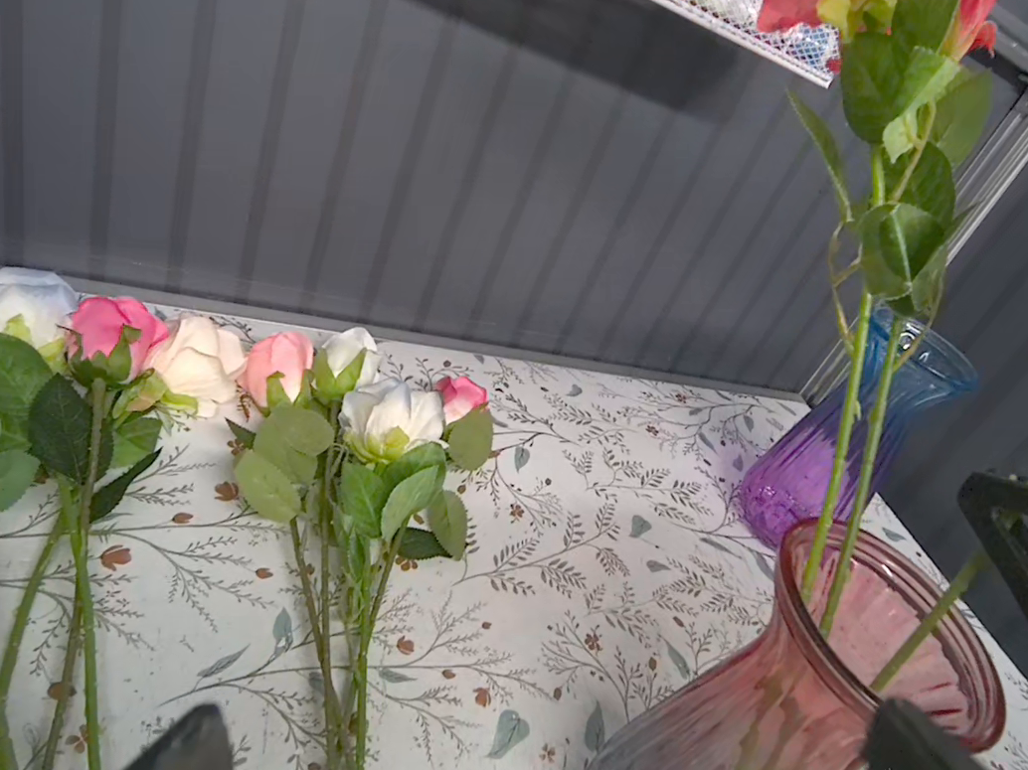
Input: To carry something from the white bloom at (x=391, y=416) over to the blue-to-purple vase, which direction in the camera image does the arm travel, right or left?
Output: right
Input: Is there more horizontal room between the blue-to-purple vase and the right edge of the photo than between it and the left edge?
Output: no
